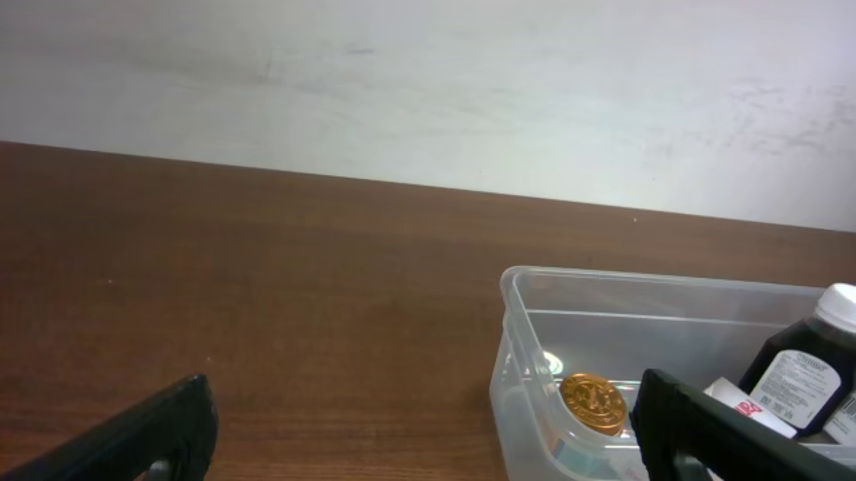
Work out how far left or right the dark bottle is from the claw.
Seen from the wrist camera, the dark bottle is offset from the fingertips by 25.7 cm right.
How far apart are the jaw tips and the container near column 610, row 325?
The container near column 610, row 325 is located 24.4 cm from the end effector's fingertips.
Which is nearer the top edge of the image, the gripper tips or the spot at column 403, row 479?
The gripper tips are closer to the top edge than the spot at column 403, row 479.
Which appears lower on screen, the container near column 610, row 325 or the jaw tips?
The jaw tips are lower in the shot.
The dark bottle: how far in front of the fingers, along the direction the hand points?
The dark bottle lies ahead of the gripper tips, along the gripper axis, by 15.7 cm.
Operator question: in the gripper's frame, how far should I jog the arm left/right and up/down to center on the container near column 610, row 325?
The alignment correction needed for the container near column 610, row 325 in the gripper's own frame is 12.7 cm right and 11.4 cm down.
